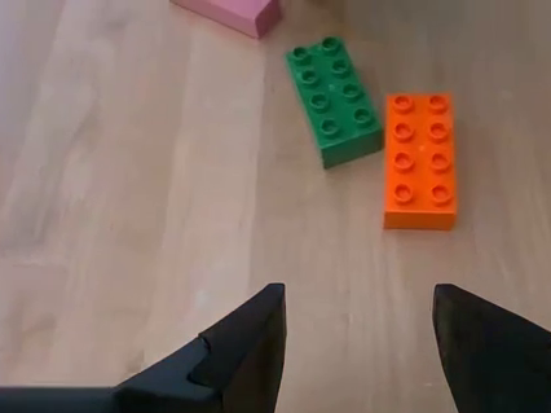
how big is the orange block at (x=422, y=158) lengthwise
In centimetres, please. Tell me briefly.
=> I'd guess 6.6 centimetres.
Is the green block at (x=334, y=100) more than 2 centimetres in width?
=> yes
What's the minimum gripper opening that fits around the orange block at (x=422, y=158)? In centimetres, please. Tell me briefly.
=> It measures about 3.0 centimetres.
